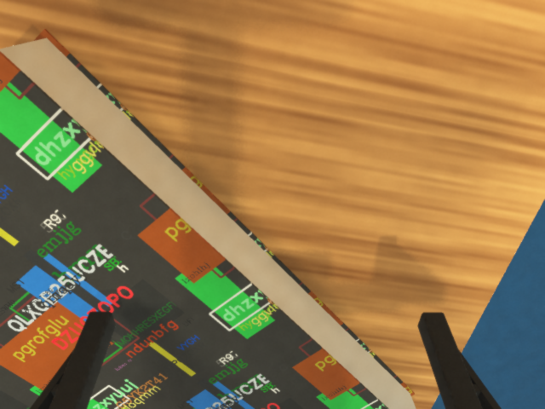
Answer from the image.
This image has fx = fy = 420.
Operator: Out of the book at (148, 267) and point (229, 176), which one is the farther away?
Robot: Point (229, 176) is more distant.
Operator: Out of point (317, 215) and point (71, 10), which one is the farther away?
Robot: Point (317, 215) is more distant.
Operator: Out of point (295, 251) and point (532, 34), which one is the farther away?
Robot: Point (295, 251) is more distant.
Operator: From the camera, how far is point (319, 156)?
Robot: That's 15.1 centimeters.
Operator: From where this photo was taken, how far away is point (129, 128)?
Robot: 13.7 centimeters from the camera.
